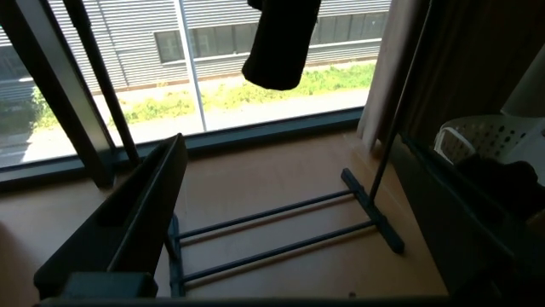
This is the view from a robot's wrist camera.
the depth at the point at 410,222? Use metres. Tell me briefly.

In camera coordinates, the point at 410,222 has a depth of 1.091 metres.

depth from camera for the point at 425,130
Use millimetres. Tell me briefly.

The z-distance from the camera to the point at 425,130 is 1283 millimetres.

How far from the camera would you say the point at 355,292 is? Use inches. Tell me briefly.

In this image, the depth of the point at 355,292 is roughly 34.2 inches.

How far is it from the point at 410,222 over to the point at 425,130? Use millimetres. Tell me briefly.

Measured in 3D, the distance from the point at 410,222 to the point at 425,130 is 451 millimetres.

